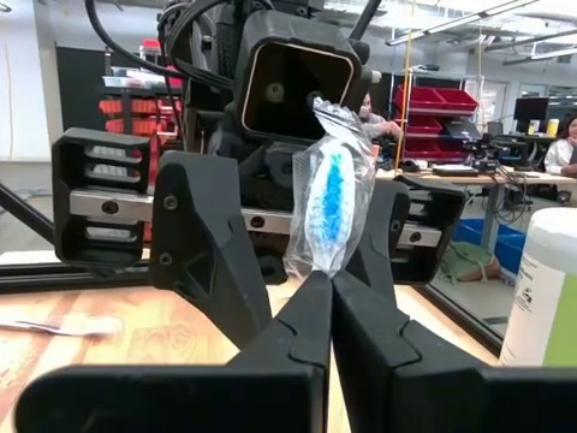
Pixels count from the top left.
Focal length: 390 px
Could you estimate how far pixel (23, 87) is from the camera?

About 440.8 centimeters.

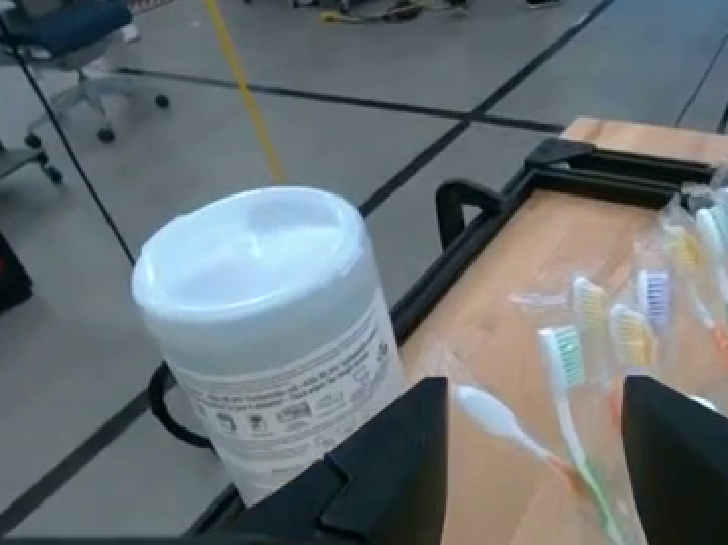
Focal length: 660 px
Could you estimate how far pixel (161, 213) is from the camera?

About 270.6 centimeters.

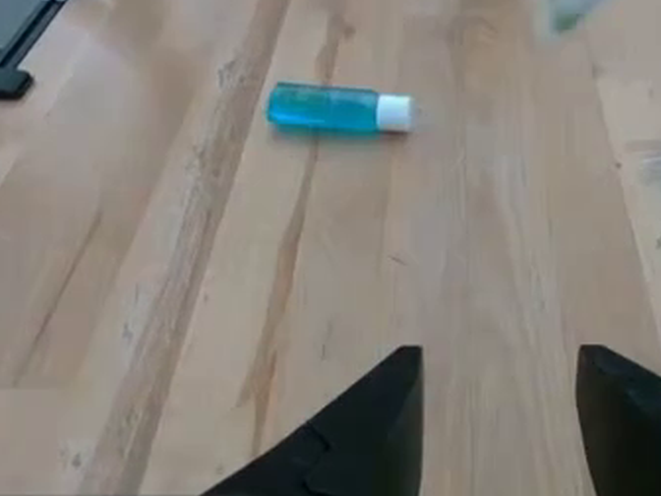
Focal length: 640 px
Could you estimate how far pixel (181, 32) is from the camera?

About 51.6 centimeters.

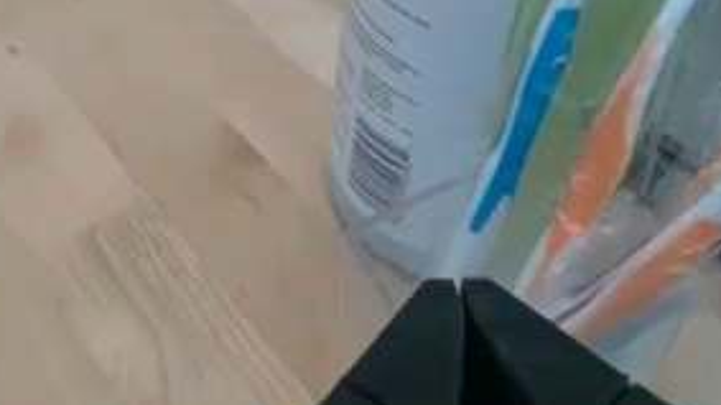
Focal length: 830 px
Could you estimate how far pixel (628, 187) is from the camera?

About 18.8 centimeters.

